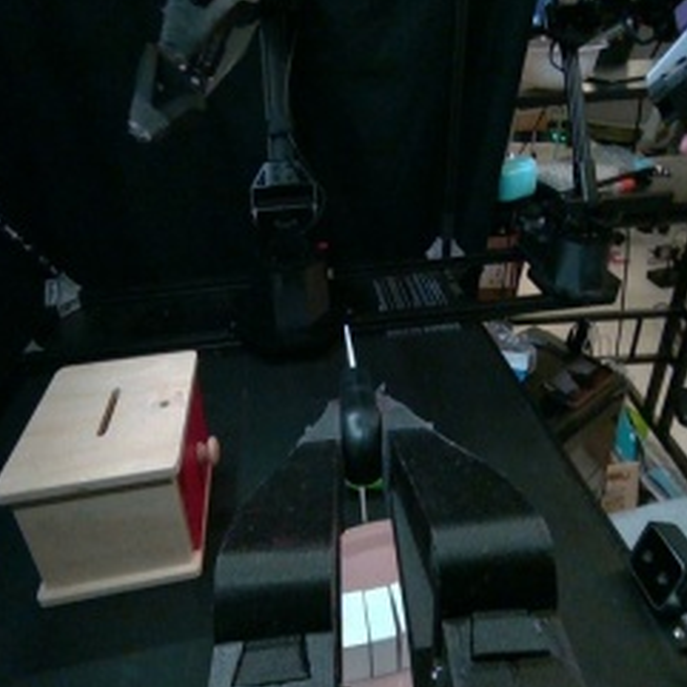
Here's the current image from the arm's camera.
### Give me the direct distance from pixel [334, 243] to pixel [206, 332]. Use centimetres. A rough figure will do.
29

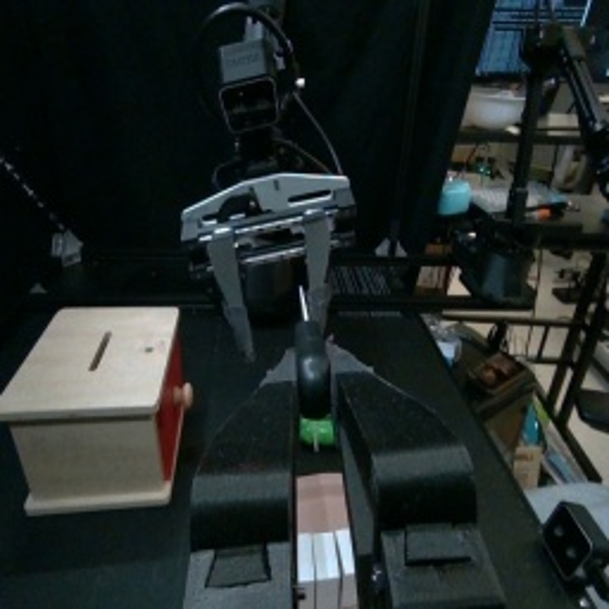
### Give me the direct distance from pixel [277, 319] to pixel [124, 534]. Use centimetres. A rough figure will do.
35

